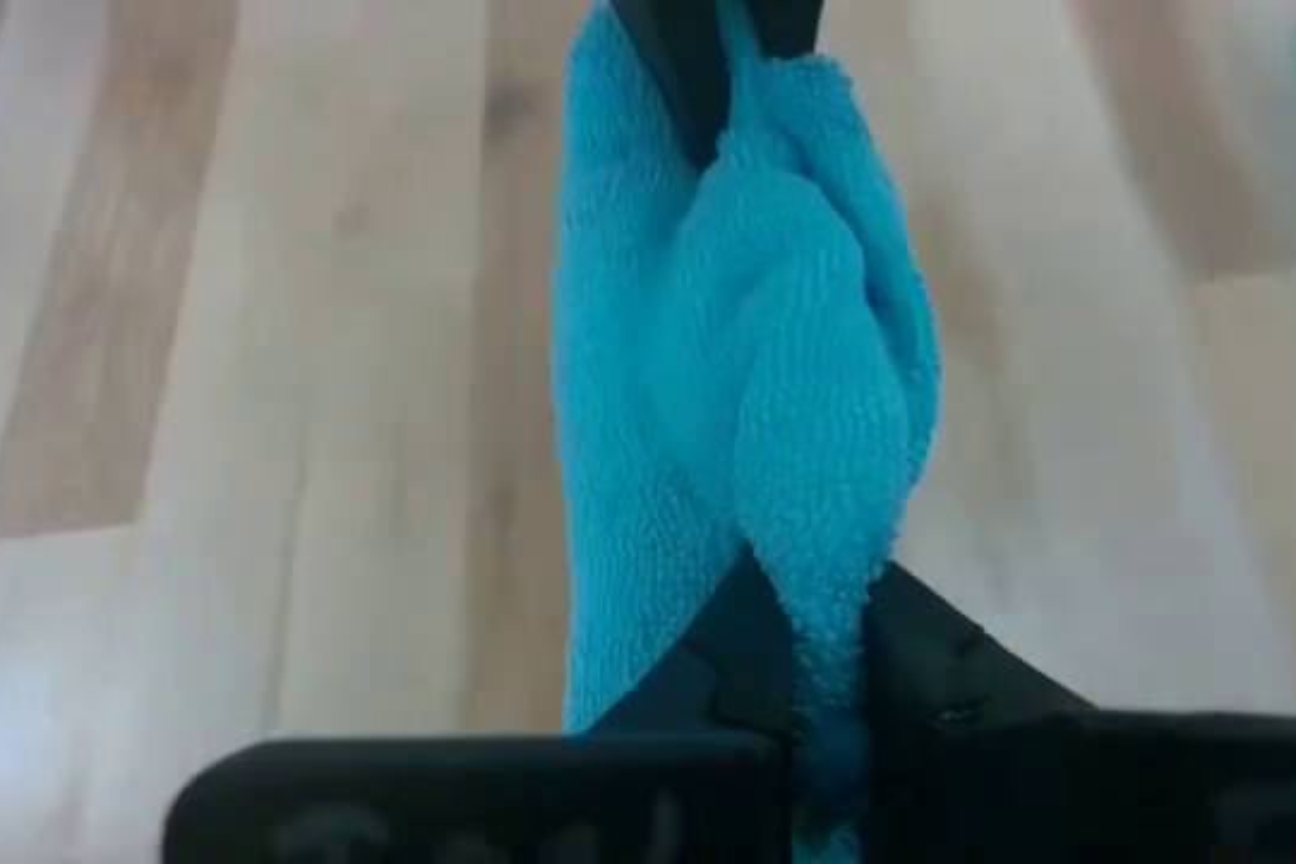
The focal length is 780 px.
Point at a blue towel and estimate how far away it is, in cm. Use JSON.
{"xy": [745, 358], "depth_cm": 12.3}
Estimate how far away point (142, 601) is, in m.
0.188
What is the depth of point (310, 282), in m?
0.218
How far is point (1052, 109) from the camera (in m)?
0.213
